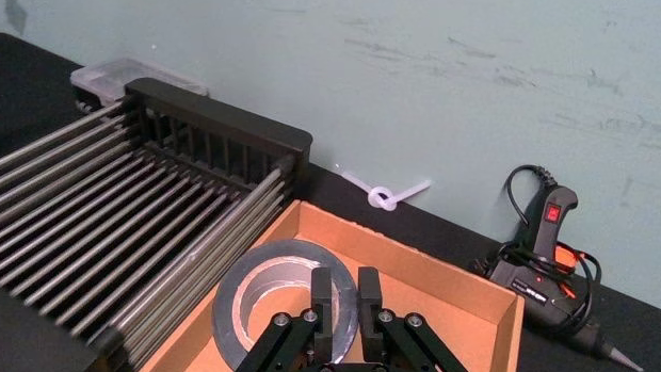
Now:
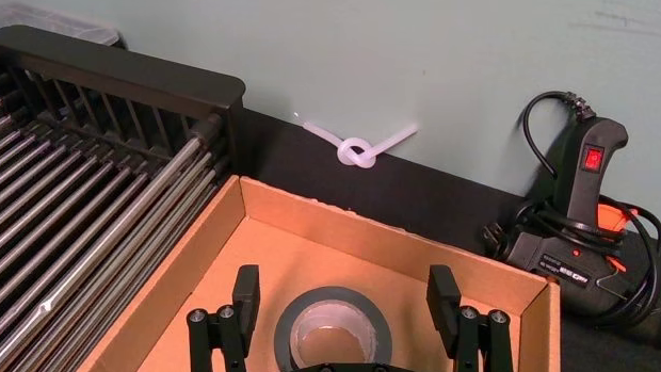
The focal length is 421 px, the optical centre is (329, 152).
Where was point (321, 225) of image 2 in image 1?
[355, 244]
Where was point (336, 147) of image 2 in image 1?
[367, 193]
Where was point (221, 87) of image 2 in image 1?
[295, 136]
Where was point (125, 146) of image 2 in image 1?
[210, 173]
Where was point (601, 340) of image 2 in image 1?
[556, 349]
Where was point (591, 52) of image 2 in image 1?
[553, 140]
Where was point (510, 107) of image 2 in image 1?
[498, 175]
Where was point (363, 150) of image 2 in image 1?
[387, 197]
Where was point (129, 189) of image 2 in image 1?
[213, 204]
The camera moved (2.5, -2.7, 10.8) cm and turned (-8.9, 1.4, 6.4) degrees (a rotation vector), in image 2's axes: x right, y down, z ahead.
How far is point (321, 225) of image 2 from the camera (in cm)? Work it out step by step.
Same point in image 1: (355, 244)
Lens distortion: small
With the camera's turn undone = (355, 244) rotated by (8.9, -1.4, -6.4) degrees = (351, 174)
Disparity in y = 174 - 225 = -51 px
Pixels from centre = 174 - 152 = 22 px
Depth = (focal length * move down - pixels from centre * move ahead) / disparity = (421 * (-2.7) - 22 * 10.8) / (-51) = (-1136.7 - 237.6) / (-51) = -1374.3 / (-51) = 26.9 cm
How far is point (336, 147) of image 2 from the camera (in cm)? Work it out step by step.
Same point in image 1: (367, 193)
Lens distortion: small
With the camera's turn undone = (367, 193) rotated by (8.9, -1.4, -6.4) degrees = (357, 124)
Disparity in y = 124 - 147 = -23 px
Pixels from centre = 124 - 152 = -28 px
Depth = (focal length * move down - pixels from centre * move ahead) / disparity = (421 * (-2.7) - (-28) * 10.8) / (-23) = (-1136.7 - (-302.4)) / (-23) = -834.3 / (-23) = 36.3 cm
